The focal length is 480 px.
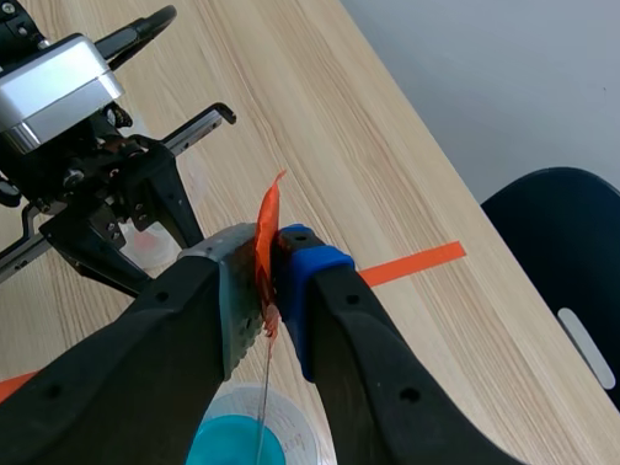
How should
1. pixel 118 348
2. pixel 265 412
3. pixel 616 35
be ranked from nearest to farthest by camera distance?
pixel 118 348 < pixel 265 412 < pixel 616 35

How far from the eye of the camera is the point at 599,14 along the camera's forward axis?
84.1cm

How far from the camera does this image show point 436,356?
0.47m

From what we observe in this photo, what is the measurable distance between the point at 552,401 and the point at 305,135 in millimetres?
393

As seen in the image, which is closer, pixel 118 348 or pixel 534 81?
pixel 118 348

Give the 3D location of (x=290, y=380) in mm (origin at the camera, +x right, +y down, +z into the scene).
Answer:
(-16, 128, 415)

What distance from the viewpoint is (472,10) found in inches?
34.68

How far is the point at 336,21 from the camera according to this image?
0.72 m

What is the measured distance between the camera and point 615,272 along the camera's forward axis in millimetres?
562

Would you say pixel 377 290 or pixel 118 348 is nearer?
pixel 118 348

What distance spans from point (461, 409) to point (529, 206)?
0.30m

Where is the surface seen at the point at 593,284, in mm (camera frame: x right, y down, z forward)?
(348, 64, 580)

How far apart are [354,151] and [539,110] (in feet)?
2.11

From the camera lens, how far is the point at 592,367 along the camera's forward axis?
0.59 meters

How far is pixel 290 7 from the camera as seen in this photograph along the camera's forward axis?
703mm

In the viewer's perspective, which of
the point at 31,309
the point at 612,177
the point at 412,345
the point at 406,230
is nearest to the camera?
the point at 31,309

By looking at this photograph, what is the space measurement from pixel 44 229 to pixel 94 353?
0.20 meters

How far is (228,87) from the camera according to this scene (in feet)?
1.90

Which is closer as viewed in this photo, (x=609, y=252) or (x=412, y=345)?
(x=412, y=345)

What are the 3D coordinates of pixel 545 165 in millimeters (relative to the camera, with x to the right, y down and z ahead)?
(566, -161, 1142)

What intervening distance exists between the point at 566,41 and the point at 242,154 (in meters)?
0.72

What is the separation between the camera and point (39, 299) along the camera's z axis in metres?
0.39

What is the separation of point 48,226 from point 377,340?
0.21m
